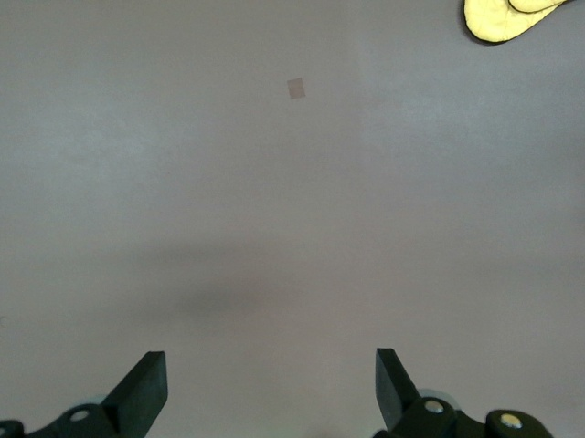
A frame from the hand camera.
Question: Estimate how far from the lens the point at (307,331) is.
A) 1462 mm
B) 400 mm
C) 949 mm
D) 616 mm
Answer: D) 616 mm

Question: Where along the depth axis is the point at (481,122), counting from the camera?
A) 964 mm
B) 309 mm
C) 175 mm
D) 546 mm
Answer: D) 546 mm

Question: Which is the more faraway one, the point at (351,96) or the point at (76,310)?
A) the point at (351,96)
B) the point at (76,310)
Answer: B) the point at (76,310)

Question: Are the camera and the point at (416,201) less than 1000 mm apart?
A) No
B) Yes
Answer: B) Yes

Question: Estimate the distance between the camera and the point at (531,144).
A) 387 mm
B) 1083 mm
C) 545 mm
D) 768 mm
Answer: C) 545 mm

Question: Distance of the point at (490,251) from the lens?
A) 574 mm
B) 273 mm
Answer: A) 574 mm

